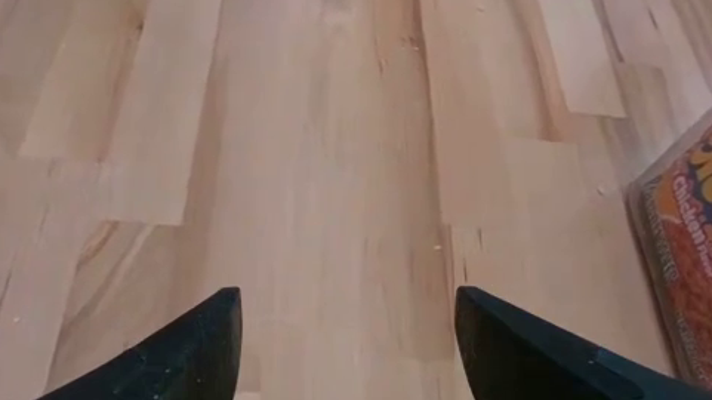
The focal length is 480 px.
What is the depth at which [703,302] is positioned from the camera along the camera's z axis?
23.6cm

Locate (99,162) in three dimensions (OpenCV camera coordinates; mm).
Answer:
(-136, -20, 243)

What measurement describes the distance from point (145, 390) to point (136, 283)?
7.01 inches

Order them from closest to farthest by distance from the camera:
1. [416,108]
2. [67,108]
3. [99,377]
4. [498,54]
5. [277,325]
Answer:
[99,377]
[277,325]
[67,108]
[416,108]
[498,54]

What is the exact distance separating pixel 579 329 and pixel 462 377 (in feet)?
0.231

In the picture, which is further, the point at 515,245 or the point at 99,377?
the point at 515,245

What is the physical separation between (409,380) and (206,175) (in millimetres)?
146

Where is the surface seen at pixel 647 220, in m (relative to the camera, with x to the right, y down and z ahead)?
(0.160, 0.012, 0.280)

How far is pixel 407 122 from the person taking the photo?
0.297m

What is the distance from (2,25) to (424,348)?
0.307 meters

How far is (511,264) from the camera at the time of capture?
10.39 inches

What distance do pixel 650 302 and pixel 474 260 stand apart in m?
0.099

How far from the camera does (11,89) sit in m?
0.253

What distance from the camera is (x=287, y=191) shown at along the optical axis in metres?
0.257

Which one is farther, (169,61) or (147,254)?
(169,61)

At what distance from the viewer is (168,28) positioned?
0.972ft

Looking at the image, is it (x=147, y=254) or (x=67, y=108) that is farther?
(x=67, y=108)

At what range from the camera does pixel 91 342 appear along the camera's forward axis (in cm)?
20.0

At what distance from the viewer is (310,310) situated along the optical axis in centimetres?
22.8

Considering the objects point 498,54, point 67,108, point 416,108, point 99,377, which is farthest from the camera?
point 498,54

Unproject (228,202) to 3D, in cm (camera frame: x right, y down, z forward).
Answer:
(-6.7, 0.1, 24.7)

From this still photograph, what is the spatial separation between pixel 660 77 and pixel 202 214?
330 millimetres

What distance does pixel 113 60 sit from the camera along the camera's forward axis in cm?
27.7
